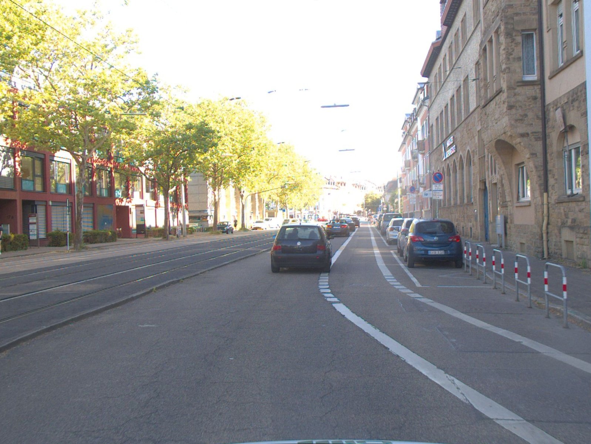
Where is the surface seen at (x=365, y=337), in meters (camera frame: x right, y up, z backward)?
(0.91, -1.43, -7.74)

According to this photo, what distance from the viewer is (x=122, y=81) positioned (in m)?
36.2

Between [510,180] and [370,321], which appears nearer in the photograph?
[370,321]

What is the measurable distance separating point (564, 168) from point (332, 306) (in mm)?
10856

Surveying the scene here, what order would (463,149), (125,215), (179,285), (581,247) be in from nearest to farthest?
(179,285) → (581,247) → (463,149) → (125,215)

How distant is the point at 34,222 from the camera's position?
39967 millimetres

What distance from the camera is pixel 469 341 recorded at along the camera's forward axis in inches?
290

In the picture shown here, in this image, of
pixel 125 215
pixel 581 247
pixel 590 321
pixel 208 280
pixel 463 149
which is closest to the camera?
pixel 590 321

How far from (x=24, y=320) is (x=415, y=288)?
303 inches

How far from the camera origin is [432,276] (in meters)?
15.3

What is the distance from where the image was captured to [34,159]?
42369mm

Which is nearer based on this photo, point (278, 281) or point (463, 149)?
point (278, 281)

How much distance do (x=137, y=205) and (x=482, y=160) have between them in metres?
37.9

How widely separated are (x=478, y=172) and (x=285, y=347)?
2535 centimetres

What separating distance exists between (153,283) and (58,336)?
212 inches

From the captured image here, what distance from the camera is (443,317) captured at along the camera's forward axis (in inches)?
364

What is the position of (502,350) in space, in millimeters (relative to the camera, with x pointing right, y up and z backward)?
(2421, -1430, -6901)

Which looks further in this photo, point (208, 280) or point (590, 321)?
point (208, 280)

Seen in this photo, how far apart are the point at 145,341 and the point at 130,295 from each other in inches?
162

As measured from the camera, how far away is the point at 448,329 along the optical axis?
823cm

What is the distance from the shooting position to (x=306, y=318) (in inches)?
360

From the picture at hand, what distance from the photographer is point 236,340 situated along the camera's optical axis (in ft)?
24.8

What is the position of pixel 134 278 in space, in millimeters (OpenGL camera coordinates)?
(-3961, -1319, -14835)
